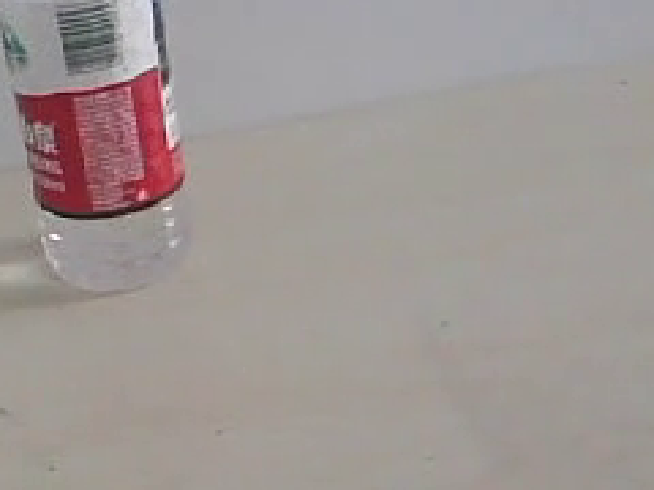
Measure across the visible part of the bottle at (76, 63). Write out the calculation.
Real size ≈ 6.3 cm
Endpoints: (8, 73), (167, 51)
Size in the image = √((167 - 8)² + (73 - 51)²) = 161 px
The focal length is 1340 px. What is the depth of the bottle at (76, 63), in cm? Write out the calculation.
Depth = focal length · real size / size in the image = 1340 · 6.3 / 161 = 52.4 cm
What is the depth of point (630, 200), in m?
0.561
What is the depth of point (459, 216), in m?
0.573
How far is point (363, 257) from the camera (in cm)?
55.8
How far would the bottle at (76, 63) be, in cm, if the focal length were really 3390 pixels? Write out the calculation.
Depth = focal length · real size / size in the image = 3390 · 6.3 / 161 = 132.7 cm
